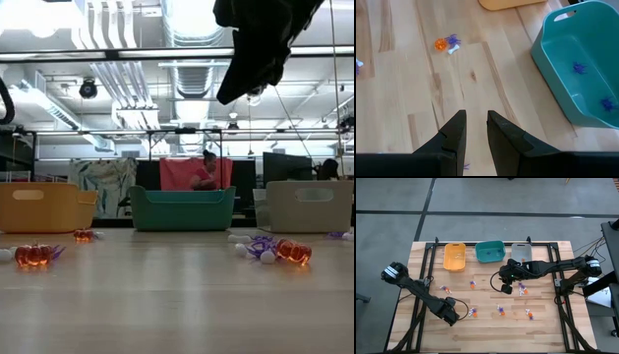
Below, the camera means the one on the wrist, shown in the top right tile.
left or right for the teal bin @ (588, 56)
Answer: right
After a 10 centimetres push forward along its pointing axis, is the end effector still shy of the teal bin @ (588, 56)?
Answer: yes
